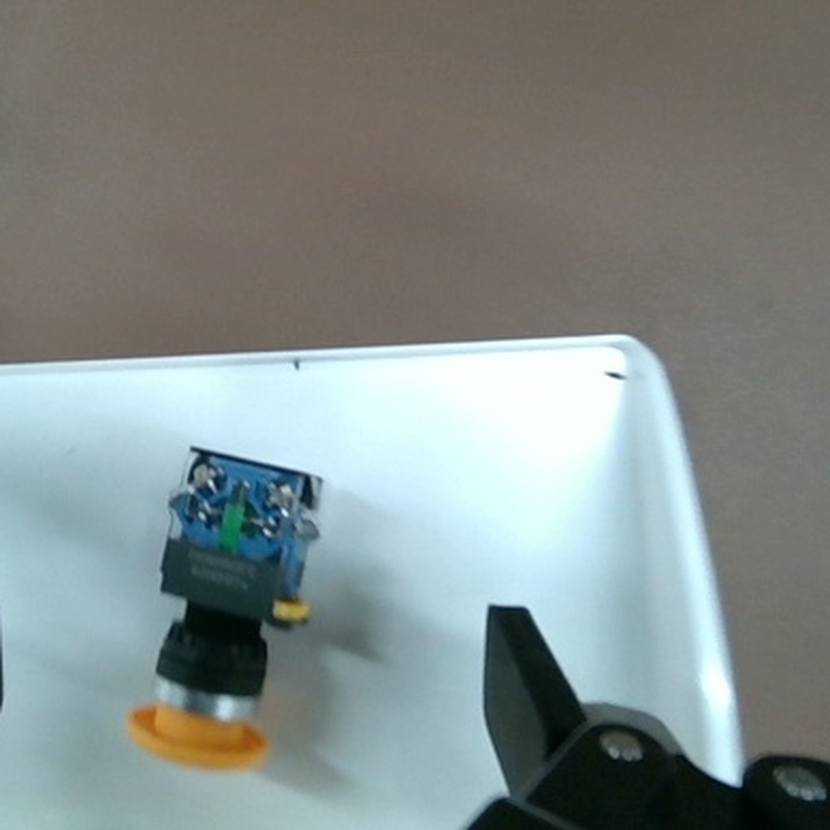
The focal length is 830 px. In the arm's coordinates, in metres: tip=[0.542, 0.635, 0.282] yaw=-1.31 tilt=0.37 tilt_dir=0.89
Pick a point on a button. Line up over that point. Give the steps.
Button: at (235, 551)
Where the gripper would land: (325, 574)
Gap right in the image ~ -0.018 m
Gap up in the image ~ 0.009 m
Image right, in the arm's axes = (cos(yaw), sin(yaw)) = (cos(-1.31), sin(-1.31)) = (0.258, -0.966)
Image up, in the arm's axes = (-sin(yaw), cos(yaw)) = (0.966, 0.258)
Move = gap right * image right + gap up * image up = -0.018 * (0.258, -0.966) + 0.009 * (0.966, 0.258) = (0.004, 0.020) m
Target = tip + move = (0.542, 0.635) + (0.004, 0.020) = (0.546, 0.655) m
Length of the move = sqrt(0.004**2 + 0.020**2) = 0.02040 m
Lined up before moving (within 0.02 m)? 0.02040 >= 0.02, so no
